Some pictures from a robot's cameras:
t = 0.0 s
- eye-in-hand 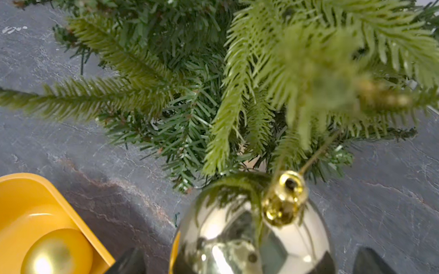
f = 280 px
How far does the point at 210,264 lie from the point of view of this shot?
84 millimeters

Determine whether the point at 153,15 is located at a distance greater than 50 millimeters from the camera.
yes

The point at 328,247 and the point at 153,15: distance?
107 millimeters

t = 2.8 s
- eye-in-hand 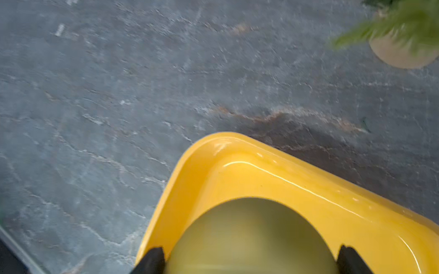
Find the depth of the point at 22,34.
447 millimeters

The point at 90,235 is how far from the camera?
353 millimeters

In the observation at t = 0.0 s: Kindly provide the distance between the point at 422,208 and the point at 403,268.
82 millimeters

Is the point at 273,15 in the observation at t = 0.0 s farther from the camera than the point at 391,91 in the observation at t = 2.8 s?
no

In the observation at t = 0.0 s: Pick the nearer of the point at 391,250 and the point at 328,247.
the point at 328,247

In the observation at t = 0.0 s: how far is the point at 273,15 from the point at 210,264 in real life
92 millimeters

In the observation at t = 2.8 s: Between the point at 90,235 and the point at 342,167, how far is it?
292 millimeters

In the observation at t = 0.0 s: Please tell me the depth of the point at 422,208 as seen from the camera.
353 millimeters

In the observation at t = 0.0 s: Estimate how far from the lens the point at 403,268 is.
321 millimeters

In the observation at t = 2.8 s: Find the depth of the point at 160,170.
341 millimeters

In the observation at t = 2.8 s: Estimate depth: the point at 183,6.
373 millimeters

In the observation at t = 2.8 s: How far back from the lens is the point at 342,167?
283 millimeters

